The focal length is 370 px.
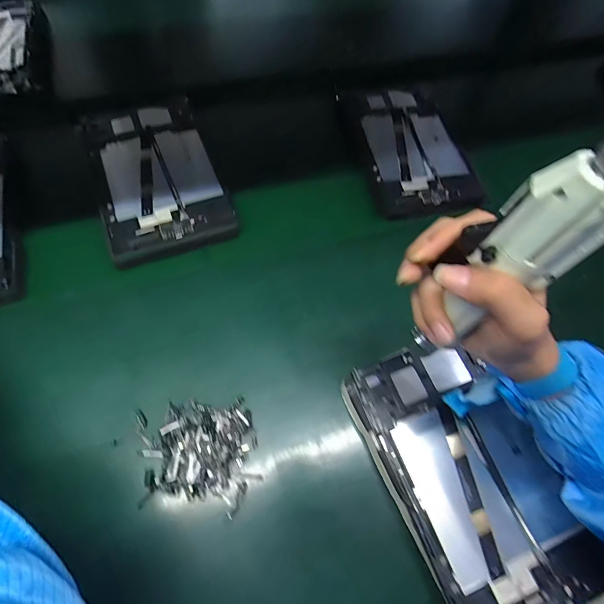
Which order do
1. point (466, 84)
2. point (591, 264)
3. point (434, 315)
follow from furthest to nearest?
1. point (466, 84)
2. point (591, 264)
3. point (434, 315)

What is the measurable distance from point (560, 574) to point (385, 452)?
0.548ft

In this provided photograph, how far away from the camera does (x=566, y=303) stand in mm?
502

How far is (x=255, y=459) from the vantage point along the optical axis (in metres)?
0.358

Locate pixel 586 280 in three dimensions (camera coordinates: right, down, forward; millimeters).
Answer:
(375, -29, 492)

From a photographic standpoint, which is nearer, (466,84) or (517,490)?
(517,490)

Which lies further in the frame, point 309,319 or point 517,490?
point 309,319

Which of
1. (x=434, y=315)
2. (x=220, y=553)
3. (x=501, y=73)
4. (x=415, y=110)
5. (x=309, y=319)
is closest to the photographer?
(x=434, y=315)

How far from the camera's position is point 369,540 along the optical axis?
338mm

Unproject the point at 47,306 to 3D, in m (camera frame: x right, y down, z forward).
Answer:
(-0.273, 0.005, 0.399)

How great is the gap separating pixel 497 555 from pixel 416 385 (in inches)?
6.01

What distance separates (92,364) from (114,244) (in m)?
0.141

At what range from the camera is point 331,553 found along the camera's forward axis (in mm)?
337

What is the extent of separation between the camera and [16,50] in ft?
1.870

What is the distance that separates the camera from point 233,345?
0.419 metres

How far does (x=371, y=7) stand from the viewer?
3.662 feet

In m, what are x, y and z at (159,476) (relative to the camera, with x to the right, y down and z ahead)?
(-0.131, 0.161, 0.343)

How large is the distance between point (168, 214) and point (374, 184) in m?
0.274

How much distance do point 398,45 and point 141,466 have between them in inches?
58.52

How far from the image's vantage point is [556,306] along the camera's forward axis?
1.637 feet

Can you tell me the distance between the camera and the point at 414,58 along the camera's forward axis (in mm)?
1372

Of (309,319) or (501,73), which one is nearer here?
(309,319)

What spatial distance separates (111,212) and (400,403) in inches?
15.80
